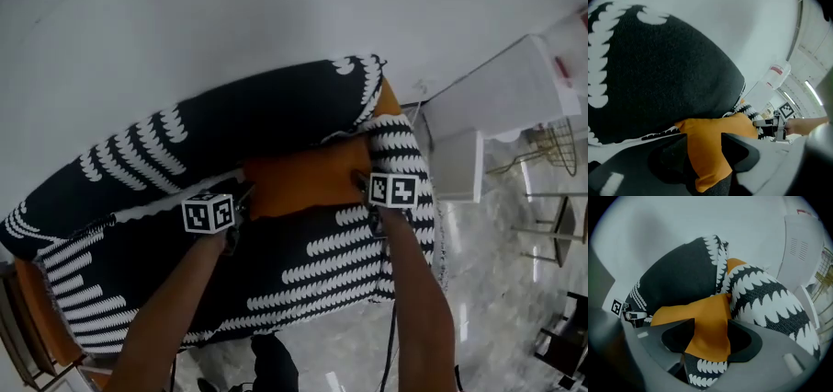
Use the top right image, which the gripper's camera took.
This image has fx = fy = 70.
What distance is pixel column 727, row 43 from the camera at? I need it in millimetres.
216 millimetres
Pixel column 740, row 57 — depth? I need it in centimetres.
31.5 centimetres
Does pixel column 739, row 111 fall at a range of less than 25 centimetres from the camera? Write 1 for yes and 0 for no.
0
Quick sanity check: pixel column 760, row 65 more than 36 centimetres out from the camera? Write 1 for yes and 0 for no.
1
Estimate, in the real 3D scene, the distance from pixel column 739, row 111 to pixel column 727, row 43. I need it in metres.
0.363 metres
